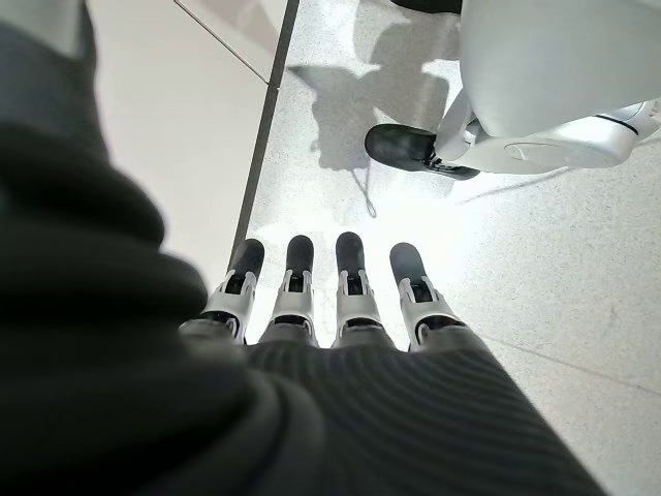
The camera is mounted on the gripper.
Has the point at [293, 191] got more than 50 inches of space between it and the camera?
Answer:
No.
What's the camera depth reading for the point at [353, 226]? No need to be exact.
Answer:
Approx. 20 inches.
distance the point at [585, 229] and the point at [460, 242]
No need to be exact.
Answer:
Approx. 7 inches.
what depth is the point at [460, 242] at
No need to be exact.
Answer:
Approx. 20 inches.
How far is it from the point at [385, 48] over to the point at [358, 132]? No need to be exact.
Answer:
Approx. 5 inches.
